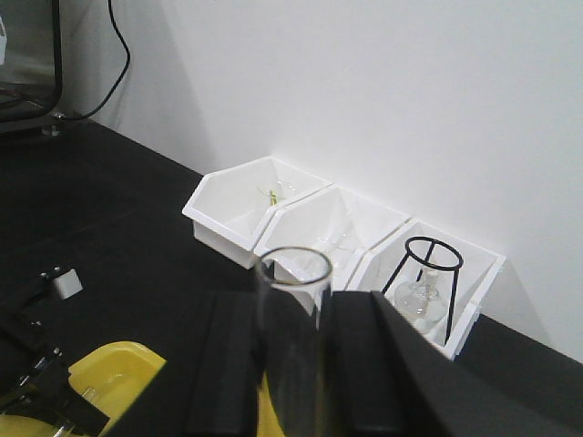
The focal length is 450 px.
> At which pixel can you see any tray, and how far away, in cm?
column 109, row 370, 51.2 centimetres
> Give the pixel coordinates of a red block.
No red block visible.
